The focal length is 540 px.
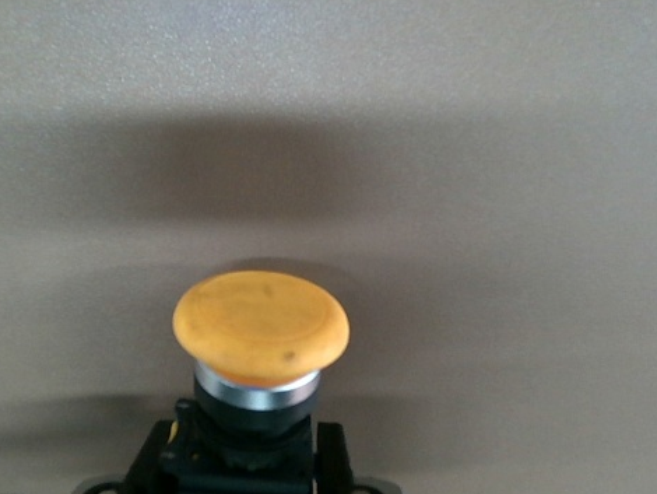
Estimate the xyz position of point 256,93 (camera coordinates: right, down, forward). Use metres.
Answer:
(-0.019, -0.040, 0.142)

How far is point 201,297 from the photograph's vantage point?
12.2cm

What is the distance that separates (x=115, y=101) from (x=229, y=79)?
0.100 ft

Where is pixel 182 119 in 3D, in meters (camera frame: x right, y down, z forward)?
(-0.039, -0.034, 0.141)

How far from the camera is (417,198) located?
154 millimetres

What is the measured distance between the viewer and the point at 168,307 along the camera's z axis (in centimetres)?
15.2

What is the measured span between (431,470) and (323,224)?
3.51 inches

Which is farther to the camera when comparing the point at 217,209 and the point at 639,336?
the point at 639,336

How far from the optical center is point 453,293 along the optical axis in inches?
6.40

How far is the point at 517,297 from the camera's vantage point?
0.17 metres

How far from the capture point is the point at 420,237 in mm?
157

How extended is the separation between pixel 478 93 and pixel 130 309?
11.4 centimetres

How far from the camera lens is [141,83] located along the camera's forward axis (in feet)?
0.45

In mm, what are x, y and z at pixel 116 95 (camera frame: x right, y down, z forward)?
(-55, -39, 137)

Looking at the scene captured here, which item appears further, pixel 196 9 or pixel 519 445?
pixel 519 445

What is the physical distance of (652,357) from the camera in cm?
17.7

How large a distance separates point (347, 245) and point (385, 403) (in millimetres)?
52

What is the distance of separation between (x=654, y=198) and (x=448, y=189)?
62 mm

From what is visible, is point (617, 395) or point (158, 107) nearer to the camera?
point (158, 107)

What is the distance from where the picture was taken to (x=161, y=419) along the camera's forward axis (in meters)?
0.16

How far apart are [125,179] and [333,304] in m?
0.07
